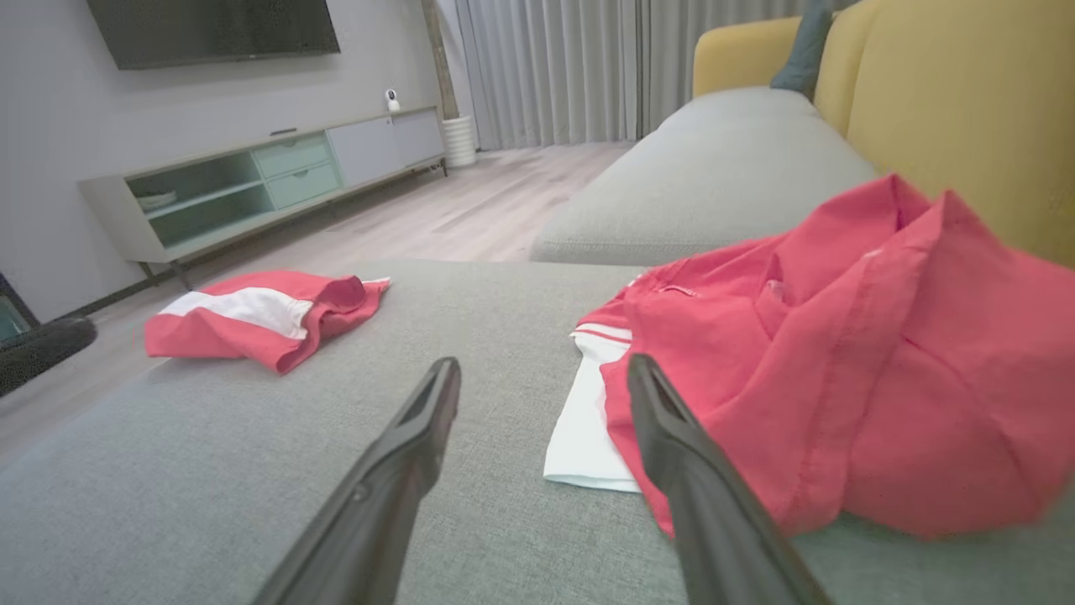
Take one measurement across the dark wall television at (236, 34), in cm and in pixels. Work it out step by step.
Physical span: about 117.6 cm
Opposite edges: (102, 34), (334, 34)
Span in pixels = 334 - 102 = 232 px
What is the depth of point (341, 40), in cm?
258.2
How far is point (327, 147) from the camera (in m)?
2.246
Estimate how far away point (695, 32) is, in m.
2.976
